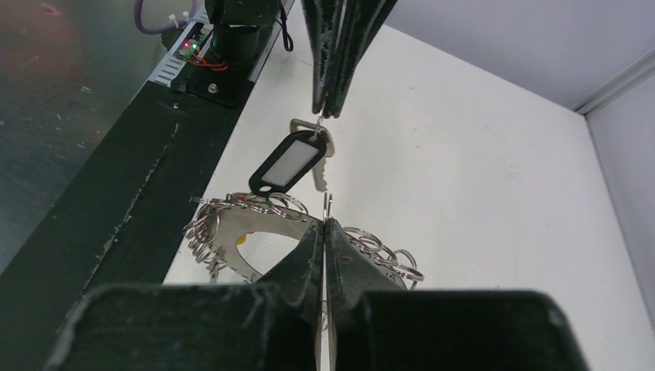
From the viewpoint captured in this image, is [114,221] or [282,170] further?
[114,221]

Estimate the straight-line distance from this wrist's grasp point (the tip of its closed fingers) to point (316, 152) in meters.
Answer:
0.042

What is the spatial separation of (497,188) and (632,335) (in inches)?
11.24

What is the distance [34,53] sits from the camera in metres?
0.402

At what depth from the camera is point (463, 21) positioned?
0.693 metres

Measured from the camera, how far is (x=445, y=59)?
68.7 cm

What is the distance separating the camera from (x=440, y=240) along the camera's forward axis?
0.463 m

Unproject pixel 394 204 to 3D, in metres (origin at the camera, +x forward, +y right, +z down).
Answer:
(0.467, 0.092, 0.022)

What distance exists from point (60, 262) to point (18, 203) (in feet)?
0.245

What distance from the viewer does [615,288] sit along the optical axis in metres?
0.532

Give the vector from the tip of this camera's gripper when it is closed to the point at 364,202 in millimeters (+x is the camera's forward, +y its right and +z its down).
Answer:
(302, 51, 2)

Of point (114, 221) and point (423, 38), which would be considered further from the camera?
point (423, 38)

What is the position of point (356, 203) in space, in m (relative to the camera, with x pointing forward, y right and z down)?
(0.447, 0.038, 0.020)

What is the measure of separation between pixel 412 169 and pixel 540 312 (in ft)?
1.609

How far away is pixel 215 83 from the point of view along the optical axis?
46.3cm

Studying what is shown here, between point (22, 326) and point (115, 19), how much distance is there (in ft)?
1.320

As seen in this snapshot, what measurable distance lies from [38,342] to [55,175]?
0.161m

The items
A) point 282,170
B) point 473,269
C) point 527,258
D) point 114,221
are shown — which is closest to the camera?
point 282,170

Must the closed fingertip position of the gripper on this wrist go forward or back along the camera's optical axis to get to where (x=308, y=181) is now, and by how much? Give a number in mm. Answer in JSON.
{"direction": "forward", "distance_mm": 289}

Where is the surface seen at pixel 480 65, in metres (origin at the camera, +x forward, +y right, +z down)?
(0.765, 0.350, -0.284)

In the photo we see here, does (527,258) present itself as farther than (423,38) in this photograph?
No

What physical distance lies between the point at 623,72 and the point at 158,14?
0.915 m

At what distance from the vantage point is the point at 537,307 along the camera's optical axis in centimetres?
3.2

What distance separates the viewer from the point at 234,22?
1.391ft

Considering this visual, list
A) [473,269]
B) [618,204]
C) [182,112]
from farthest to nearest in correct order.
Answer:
[618,204], [473,269], [182,112]

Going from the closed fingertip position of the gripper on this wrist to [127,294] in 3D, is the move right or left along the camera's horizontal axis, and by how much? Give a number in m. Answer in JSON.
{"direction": "left", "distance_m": 0.019}

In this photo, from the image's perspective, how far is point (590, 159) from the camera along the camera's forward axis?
0.686 meters
